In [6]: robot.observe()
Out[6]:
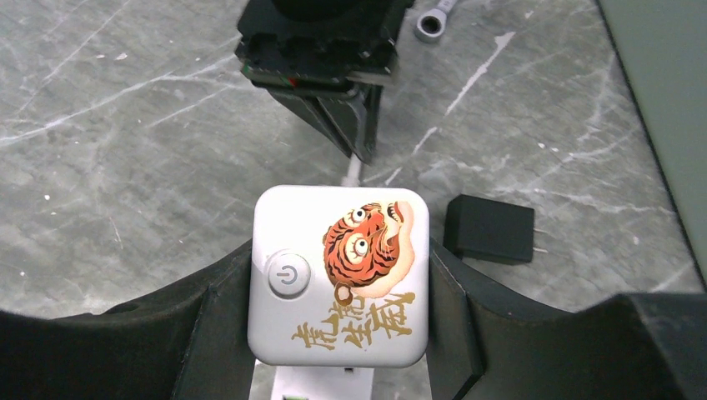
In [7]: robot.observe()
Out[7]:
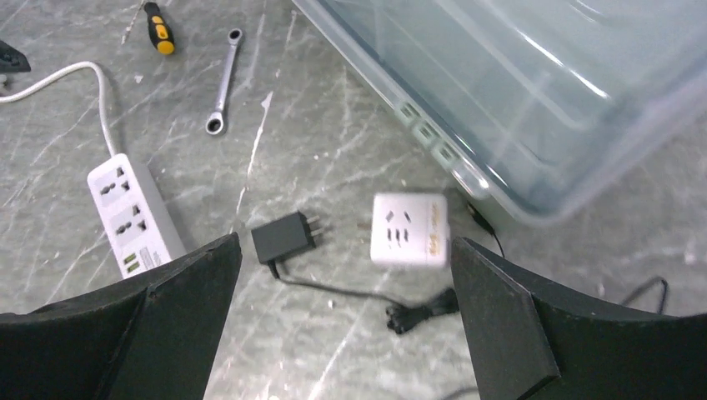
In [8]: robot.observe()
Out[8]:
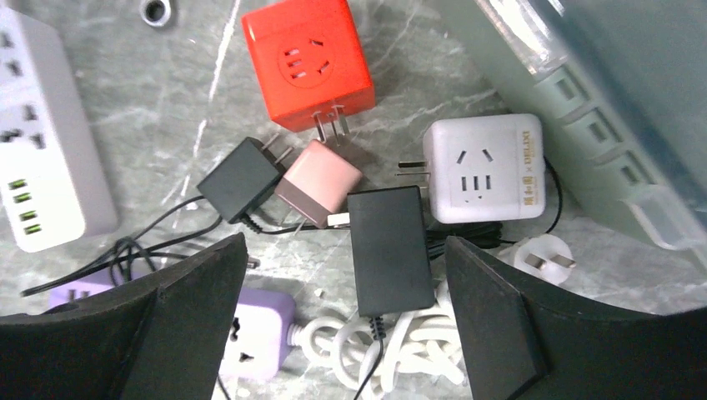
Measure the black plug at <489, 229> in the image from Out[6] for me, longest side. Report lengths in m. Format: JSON {"result_m": 0.053}
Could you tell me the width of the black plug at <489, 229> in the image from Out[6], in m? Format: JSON {"result_m": 0.036}
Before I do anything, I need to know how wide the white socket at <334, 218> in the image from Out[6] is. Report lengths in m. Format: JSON {"result_m": 0.054}
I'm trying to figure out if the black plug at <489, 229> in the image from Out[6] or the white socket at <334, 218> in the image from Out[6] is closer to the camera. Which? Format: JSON {"result": "white socket"}
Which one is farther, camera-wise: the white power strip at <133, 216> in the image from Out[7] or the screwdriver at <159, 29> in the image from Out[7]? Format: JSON {"result": "screwdriver"}
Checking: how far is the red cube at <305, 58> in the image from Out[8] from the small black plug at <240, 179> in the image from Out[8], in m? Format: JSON {"result_m": 0.087}
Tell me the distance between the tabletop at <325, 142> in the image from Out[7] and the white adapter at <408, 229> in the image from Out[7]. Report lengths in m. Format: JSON {"result_m": 0.147}
